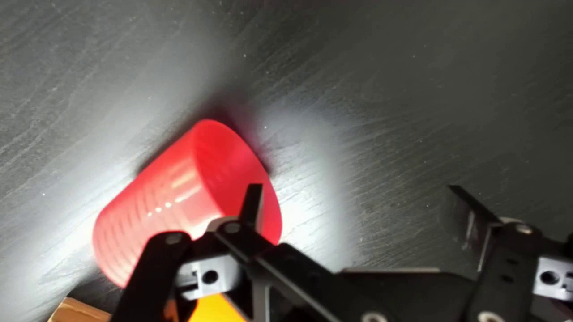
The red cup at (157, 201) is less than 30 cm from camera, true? yes
